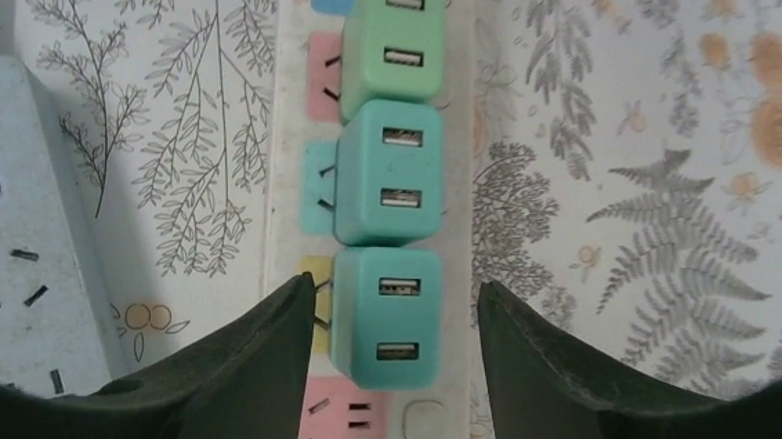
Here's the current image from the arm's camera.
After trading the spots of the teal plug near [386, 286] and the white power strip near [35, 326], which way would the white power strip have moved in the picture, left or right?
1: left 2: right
2: right
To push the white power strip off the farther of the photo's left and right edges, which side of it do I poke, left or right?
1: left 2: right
1: left
